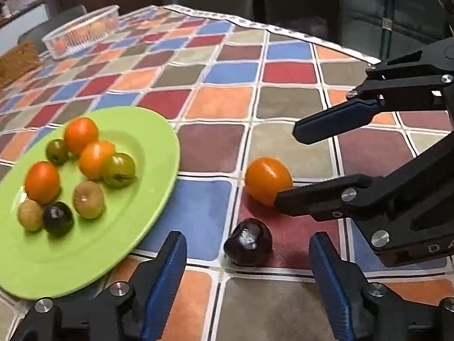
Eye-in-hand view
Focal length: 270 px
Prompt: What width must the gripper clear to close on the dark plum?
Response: 2.7 centimeters.

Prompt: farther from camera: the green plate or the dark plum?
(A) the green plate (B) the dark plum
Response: (A) the green plate

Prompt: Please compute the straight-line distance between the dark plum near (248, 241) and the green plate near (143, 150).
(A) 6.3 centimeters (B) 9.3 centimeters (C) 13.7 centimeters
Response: (C) 13.7 centimeters

